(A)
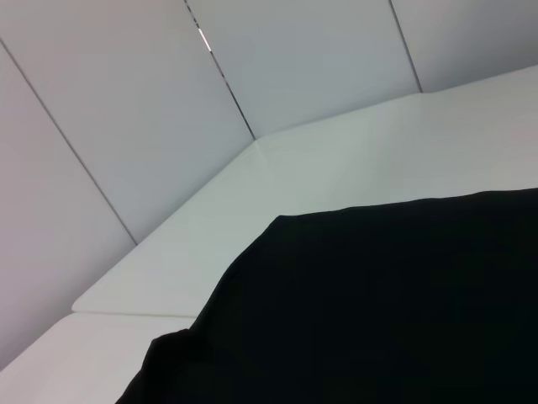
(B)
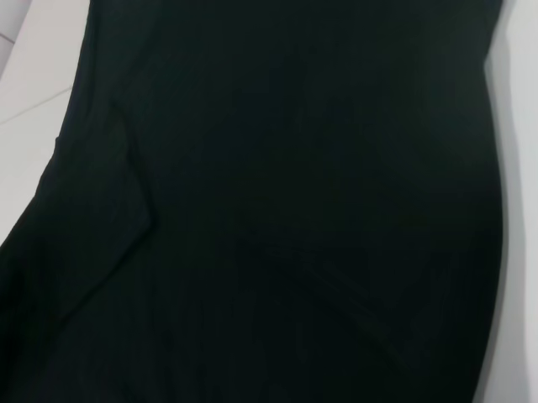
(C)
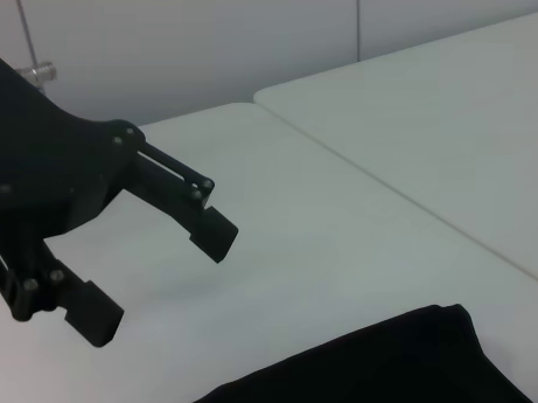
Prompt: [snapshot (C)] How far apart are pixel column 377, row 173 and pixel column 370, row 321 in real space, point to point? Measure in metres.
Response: 0.211 m

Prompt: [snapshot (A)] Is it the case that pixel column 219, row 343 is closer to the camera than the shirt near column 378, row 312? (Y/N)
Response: N

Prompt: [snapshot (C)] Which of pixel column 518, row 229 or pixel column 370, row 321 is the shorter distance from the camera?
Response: pixel column 370, row 321

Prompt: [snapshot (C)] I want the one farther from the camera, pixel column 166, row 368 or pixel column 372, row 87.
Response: pixel column 372, row 87

